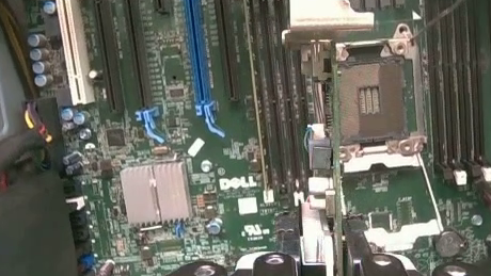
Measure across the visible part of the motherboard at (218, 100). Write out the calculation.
Actual span ≈ 30.4 cm
Endpoints: (62, 126), (490, 55)
Span in the image = √((490 - 62)² + (126 - 55)²) = 434 px
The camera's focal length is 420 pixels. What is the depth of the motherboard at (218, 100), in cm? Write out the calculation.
Depth = focal length · actual span / span in the image = 420 · 30.4 / 434 = 29.4 cm
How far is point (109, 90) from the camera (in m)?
0.286
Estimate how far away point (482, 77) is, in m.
0.301
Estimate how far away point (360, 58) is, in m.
0.295
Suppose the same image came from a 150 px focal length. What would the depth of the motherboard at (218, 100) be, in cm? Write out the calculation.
Depth = focal length · actual span / span in the image = 150 · 30.4 / 434 = 10.5 cm
